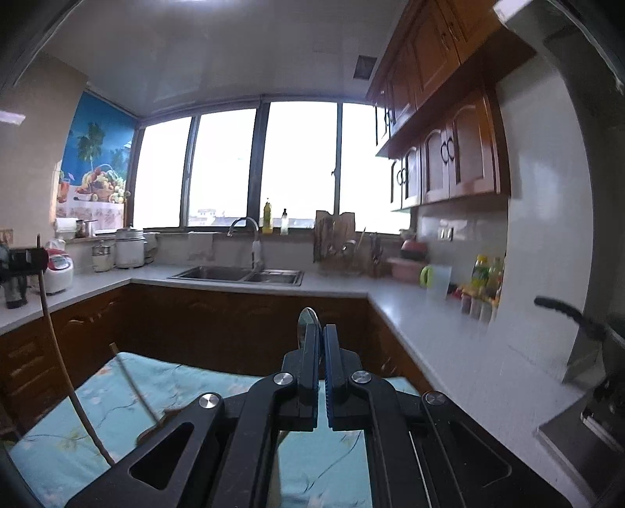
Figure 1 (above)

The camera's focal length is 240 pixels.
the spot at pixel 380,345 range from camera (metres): 0.93
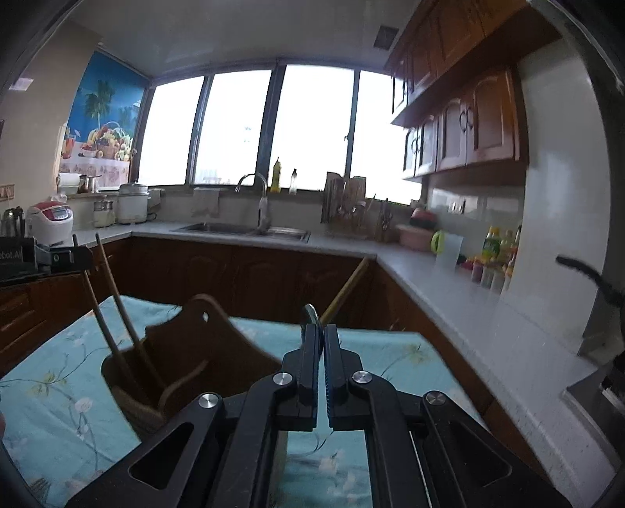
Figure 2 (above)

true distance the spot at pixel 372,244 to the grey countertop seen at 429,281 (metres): 0.67
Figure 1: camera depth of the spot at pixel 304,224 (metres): 1.82
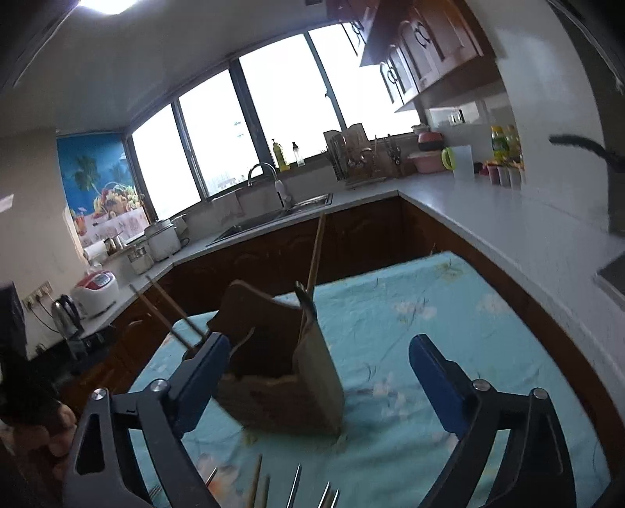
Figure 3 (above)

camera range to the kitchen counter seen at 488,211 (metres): 0.51
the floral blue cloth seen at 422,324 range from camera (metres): 0.35
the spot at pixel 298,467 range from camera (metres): 0.20
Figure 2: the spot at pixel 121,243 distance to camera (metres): 1.05
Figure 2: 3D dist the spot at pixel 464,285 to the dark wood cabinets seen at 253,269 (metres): 0.96
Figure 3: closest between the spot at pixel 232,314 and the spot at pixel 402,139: spot at pixel 232,314
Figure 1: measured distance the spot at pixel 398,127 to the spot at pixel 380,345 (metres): 1.14
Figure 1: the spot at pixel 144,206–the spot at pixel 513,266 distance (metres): 2.64
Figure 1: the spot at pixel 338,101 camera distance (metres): 1.72
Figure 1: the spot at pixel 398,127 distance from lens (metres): 1.13
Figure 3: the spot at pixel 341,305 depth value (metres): 0.47
